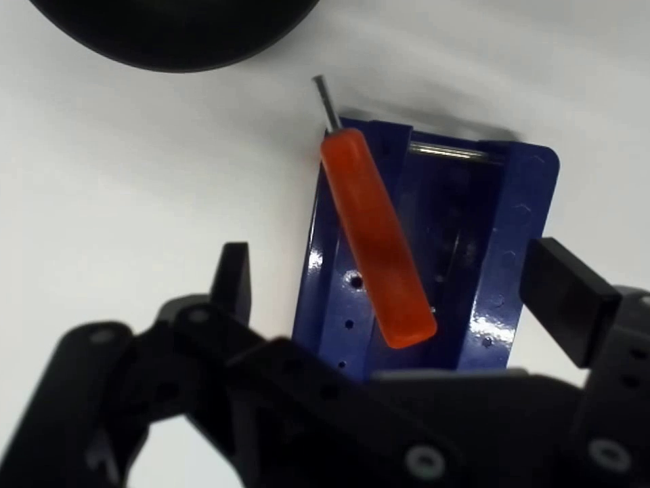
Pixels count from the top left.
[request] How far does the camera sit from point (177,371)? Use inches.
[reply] 3.7 in
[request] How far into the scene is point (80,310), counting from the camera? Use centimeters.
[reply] 34.9 cm
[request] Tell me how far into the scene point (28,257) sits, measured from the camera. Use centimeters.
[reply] 34.6 cm
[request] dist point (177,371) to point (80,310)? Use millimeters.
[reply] 295 mm
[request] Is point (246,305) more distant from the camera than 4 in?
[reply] yes
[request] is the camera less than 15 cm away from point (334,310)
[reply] no
